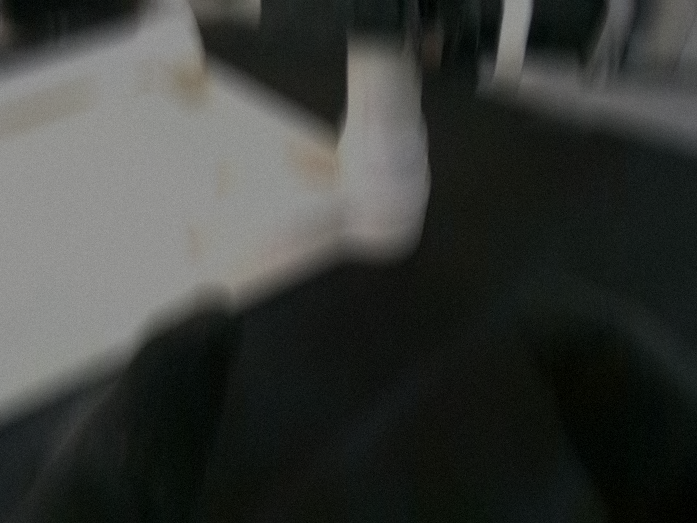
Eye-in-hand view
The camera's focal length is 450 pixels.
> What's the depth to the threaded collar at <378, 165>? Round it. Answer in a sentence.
Measured from the camera, the threaded collar at <378, 165> is 25 cm away.
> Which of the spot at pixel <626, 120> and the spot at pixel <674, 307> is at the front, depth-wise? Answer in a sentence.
Of the spot at pixel <626, 120> and the spot at pixel <674, 307>, the lower depth value goes to the spot at pixel <674, 307>.
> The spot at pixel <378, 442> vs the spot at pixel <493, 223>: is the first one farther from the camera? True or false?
False
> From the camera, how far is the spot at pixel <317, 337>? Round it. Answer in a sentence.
The spot at pixel <317, 337> appears at a camera distance of 22 cm.
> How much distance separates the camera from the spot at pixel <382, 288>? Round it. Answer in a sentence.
Seen from the camera, the spot at pixel <382, 288> lies at a depth of 25 cm.
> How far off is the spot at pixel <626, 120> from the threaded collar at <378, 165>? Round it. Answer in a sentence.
The straight-line distance between the threaded collar at <378, 165> and the spot at pixel <626, 120> is 32 cm.
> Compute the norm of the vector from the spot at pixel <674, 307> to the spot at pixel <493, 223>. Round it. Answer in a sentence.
distance from the spot at pixel <674, 307> to the spot at pixel <493, 223> is roughly 11 cm
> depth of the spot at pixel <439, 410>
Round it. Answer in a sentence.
From the viewpoint of this photo, the spot at pixel <439, 410> is 20 cm away.
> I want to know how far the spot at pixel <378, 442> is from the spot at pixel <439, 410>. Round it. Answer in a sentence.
The 3D distance between the spot at pixel <378, 442> and the spot at pixel <439, 410> comes to 3 cm.
